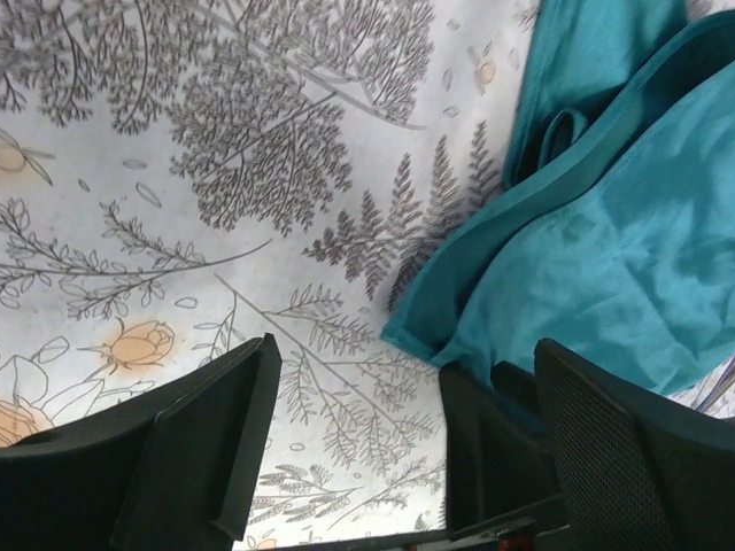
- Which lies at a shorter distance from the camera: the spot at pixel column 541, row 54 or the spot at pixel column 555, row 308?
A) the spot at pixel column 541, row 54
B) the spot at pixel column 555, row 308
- A
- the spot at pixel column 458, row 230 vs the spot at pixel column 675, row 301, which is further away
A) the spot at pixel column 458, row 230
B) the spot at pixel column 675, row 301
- B
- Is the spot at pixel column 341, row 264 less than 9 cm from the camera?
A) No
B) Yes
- A
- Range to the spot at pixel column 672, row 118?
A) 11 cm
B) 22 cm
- B
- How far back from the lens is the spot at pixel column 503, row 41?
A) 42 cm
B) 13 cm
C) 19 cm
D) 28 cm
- C
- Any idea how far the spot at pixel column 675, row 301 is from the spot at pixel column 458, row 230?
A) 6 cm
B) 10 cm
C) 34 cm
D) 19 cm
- D
